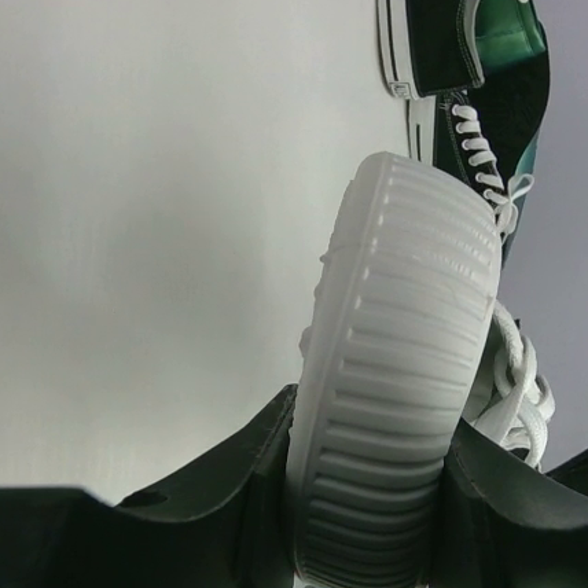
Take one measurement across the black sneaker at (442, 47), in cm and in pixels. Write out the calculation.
True span ≈ 7.7 cm
Edges: (381, 47), (476, 47)
Span in the image = 476 - 381 = 95 px
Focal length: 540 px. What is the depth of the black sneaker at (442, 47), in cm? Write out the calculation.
Depth = focal length × true span / span in the image = 540 × 7.7 / 95 = 43.8 cm
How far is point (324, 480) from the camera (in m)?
0.081
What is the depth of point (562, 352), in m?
0.748
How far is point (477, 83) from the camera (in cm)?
44.3
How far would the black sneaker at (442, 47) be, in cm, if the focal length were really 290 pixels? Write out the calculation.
Depth = focal length × true span / span in the image = 290 × 7.7 / 95 = 23.5 cm
